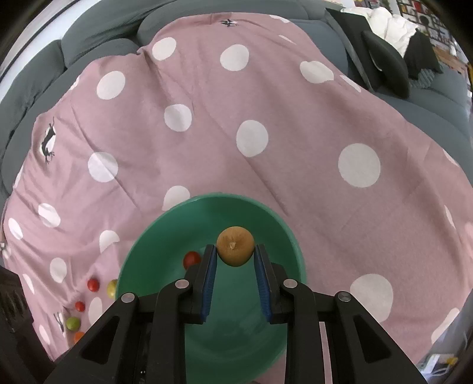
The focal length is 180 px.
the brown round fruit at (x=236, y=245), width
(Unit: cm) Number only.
2.5
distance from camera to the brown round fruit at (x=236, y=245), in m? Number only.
0.113
